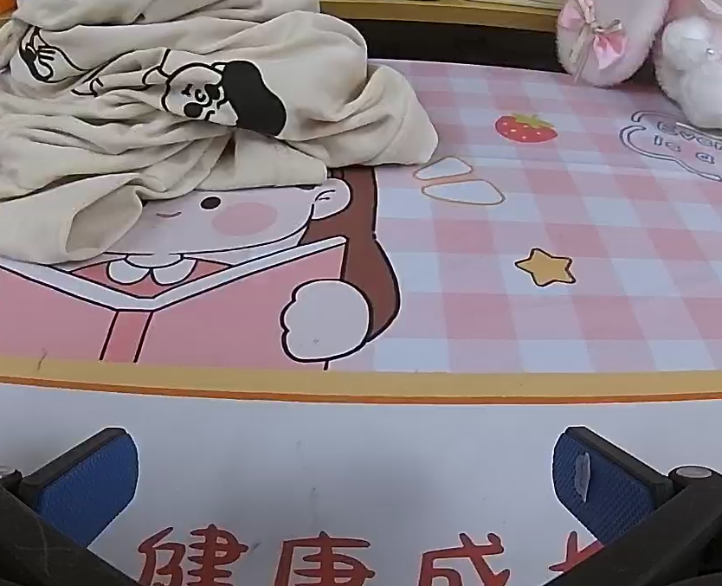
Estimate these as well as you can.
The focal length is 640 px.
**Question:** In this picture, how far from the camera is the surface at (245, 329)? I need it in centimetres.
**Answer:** approx. 23 cm

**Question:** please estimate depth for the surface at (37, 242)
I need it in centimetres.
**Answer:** approx. 25 cm

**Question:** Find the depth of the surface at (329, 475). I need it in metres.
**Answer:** approx. 0.18 m

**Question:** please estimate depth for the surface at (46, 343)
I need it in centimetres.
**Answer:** approx. 22 cm

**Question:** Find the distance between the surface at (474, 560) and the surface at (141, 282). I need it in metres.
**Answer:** approx. 0.17 m

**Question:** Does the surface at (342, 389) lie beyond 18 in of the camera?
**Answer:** no

